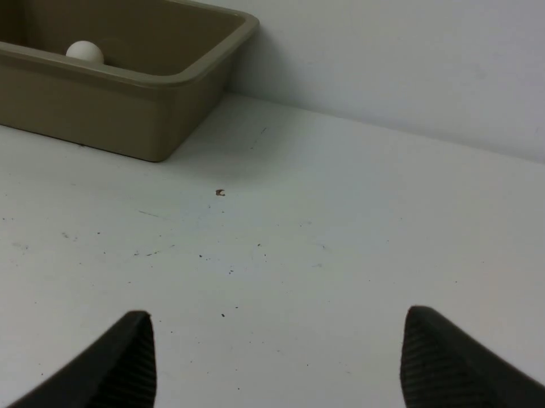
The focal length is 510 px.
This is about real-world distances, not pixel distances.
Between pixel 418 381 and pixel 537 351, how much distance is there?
0.274 m

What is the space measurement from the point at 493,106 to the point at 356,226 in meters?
0.242

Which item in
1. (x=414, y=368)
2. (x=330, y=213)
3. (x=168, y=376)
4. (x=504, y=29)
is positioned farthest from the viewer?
(x=504, y=29)

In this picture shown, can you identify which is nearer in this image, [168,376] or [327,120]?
[168,376]

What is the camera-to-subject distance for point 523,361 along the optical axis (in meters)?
0.327

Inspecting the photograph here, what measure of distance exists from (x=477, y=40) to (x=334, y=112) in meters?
0.164

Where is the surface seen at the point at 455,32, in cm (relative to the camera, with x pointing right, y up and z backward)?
(18.2, 17.1, -52.2)

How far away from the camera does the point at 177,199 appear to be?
1.383 ft

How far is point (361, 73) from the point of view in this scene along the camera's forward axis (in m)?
0.569

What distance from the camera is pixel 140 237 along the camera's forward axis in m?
0.378

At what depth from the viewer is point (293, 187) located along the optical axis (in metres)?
0.459

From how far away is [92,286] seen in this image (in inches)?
13.07

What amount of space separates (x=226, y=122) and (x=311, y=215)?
0.174 metres

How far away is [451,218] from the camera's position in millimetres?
450

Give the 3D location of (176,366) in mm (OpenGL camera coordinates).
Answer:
(-54, -92, -289)

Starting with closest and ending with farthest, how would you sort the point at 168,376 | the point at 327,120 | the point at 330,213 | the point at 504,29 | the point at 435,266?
the point at 168,376 → the point at 435,266 → the point at 330,213 → the point at 504,29 → the point at 327,120

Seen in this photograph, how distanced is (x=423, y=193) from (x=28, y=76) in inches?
13.91

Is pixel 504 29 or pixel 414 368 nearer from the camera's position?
pixel 414 368

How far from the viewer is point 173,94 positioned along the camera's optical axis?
40.3 cm

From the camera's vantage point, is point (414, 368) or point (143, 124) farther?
point (143, 124)

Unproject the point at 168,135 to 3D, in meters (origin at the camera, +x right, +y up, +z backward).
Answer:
(-0.089, 0.059, -0.443)

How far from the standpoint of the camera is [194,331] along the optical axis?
312 millimetres

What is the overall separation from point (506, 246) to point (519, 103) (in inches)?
7.61
